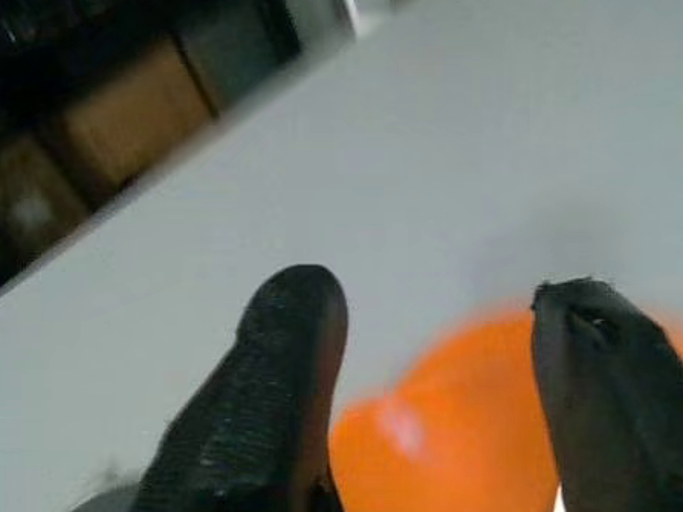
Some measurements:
- point (621, 375) observed depth: 0.069 m
- lens-to-point (280, 448) distance: 0.062 m
- point (592, 320) depth: 0.077 m
